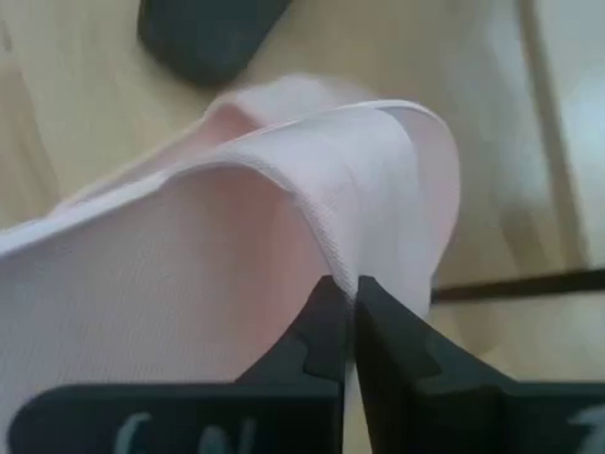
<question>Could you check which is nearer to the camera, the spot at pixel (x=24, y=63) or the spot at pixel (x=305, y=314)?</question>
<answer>spot at pixel (x=305, y=314)</answer>
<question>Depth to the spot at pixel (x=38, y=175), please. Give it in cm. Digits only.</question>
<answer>23.7</answer>
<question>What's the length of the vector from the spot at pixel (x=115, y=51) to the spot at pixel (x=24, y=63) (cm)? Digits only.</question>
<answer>5.2</answer>
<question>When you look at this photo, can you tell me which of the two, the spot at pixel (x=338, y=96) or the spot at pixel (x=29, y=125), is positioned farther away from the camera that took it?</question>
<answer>spot at pixel (x=338, y=96)</answer>
